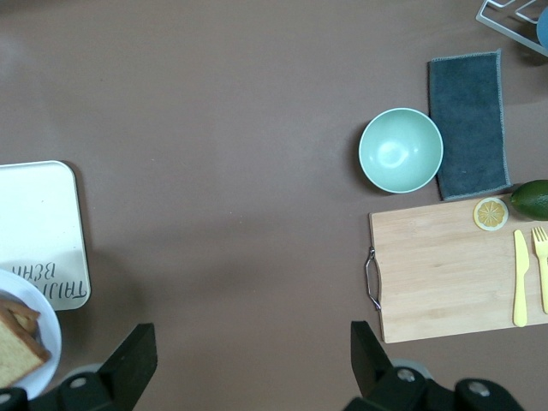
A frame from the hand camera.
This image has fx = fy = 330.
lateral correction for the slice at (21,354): Left.
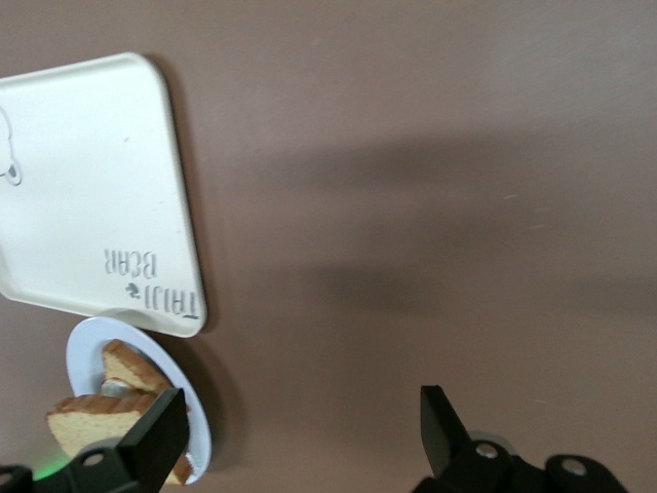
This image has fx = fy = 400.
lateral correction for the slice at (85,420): Left.
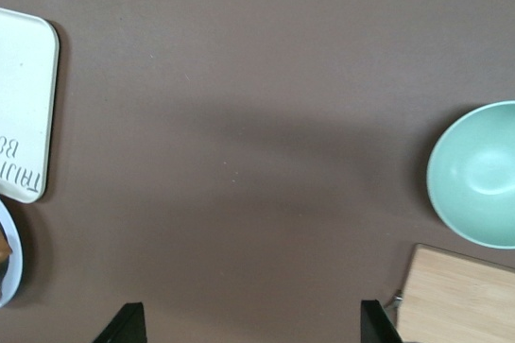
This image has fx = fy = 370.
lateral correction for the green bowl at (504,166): Right.
